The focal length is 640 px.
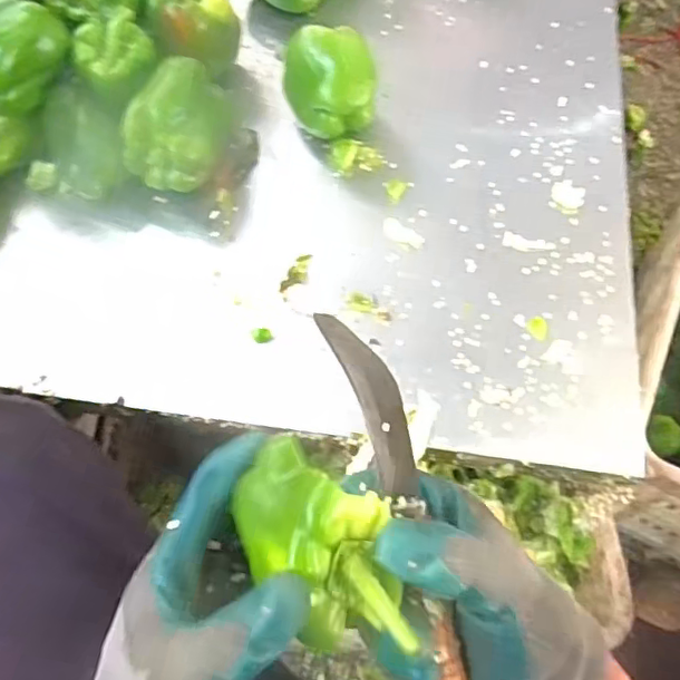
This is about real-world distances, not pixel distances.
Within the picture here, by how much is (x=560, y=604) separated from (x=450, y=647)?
59 millimetres

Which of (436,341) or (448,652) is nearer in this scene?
(448,652)

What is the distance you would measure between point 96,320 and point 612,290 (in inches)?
18.58

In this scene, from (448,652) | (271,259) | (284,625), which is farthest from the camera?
(271,259)

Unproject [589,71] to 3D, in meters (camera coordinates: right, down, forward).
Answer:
(0.275, -0.296, 0.701)

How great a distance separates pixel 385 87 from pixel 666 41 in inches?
34.33

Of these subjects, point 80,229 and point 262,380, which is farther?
point 80,229

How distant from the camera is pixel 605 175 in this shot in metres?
0.633

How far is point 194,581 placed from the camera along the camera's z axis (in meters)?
0.324

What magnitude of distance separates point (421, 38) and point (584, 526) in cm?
56.4

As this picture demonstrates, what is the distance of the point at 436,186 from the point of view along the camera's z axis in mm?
639

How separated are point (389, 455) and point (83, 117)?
46.7 cm

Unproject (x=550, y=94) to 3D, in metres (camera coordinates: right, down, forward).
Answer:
(0.228, -0.266, 0.689)

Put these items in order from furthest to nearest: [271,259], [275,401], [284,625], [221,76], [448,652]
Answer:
1. [221,76]
2. [271,259]
3. [275,401]
4. [448,652]
5. [284,625]

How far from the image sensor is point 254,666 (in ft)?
0.892

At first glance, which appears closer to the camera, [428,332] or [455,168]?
[428,332]

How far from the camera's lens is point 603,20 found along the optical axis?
29.20 inches

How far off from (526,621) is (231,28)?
648 millimetres

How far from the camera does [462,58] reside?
2.374 ft

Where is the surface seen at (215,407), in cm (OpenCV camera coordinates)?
(-10.6, 5.8, 54.3)

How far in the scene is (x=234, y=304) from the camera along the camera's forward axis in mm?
583

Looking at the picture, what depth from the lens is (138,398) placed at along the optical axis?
21.61 inches

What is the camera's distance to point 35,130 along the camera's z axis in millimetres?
655
